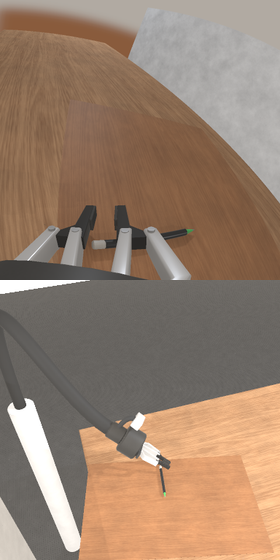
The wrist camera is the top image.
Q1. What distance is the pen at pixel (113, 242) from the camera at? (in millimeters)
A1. Approximately 121 mm.

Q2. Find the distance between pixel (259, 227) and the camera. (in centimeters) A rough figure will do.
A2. Approximately 20 cm.

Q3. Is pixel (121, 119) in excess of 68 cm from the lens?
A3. No.

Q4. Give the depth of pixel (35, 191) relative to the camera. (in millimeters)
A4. Approximately 132 mm.

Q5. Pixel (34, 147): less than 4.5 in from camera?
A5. No.

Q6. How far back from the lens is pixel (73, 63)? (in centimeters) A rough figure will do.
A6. Approximately 44 cm.

